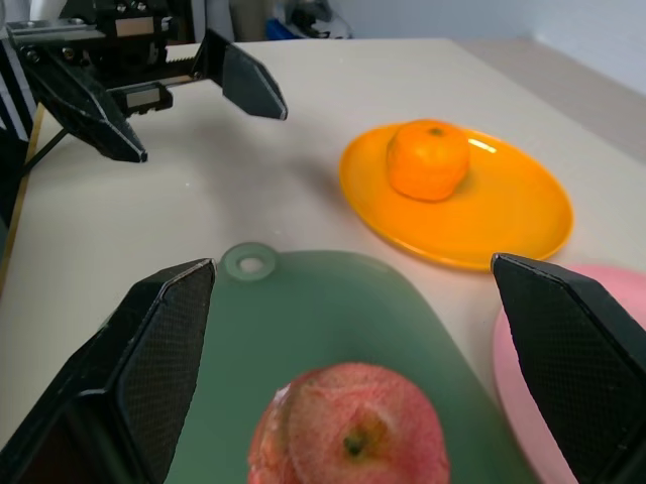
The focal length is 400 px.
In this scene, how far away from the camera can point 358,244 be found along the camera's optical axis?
30.5 centimetres

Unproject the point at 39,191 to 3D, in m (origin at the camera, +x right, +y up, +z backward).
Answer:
(-0.225, 0.041, -0.319)

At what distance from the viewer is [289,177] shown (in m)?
0.36

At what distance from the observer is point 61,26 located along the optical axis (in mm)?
189

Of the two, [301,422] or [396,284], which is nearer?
[301,422]

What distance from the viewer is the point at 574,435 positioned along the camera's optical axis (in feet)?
0.23

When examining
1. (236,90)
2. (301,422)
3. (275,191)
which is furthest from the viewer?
(275,191)

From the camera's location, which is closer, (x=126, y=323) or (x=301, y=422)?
(x=126, y=323)

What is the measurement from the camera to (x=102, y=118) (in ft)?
0.53

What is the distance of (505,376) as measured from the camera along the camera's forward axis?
22.8cm

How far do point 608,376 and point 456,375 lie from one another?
0.18 m

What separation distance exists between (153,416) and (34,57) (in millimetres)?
187

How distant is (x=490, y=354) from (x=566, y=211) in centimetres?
16.5

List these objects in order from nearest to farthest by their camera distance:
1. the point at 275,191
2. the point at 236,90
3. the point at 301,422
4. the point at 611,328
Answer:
the point at 611,328
the point at 301,422
the point at 236,90
the point at 275,191

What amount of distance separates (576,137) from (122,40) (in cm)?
48.7

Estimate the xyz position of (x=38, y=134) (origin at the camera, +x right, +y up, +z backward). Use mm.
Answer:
(-268, 103, -378)

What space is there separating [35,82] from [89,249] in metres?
0.13

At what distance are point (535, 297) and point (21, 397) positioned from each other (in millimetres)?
242

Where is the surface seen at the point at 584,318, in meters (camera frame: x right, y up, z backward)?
(0.046, -0.013, -0.068)

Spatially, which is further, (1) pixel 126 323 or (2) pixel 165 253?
(2) pixel 165 253

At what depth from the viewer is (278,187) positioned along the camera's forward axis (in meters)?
0.35

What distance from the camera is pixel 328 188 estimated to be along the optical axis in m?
0.35

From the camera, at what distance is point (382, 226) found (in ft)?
1.04
